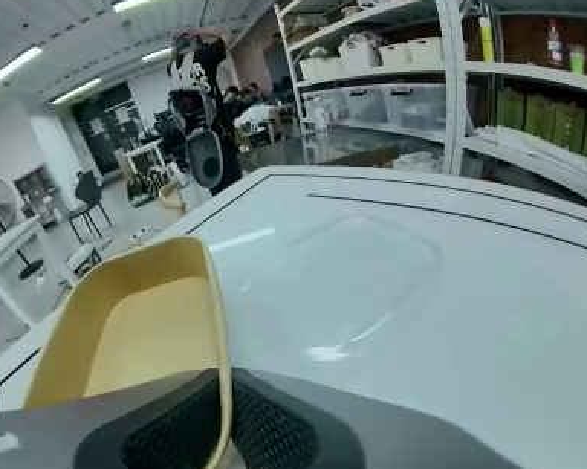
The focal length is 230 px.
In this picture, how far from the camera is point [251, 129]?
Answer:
2.05 m
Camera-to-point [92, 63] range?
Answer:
2.89 m
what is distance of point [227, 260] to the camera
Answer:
0.23 m
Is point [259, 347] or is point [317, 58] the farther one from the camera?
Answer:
Point [317, 58]
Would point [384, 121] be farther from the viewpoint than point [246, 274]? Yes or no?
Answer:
Yes
